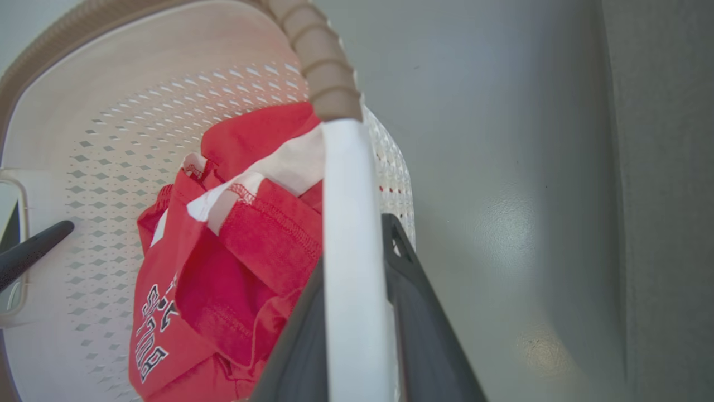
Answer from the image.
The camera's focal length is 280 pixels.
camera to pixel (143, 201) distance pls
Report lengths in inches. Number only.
10
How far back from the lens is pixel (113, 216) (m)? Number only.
0.23
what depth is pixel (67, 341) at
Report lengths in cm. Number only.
19
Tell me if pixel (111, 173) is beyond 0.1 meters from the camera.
Yes.
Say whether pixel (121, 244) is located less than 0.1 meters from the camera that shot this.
No.
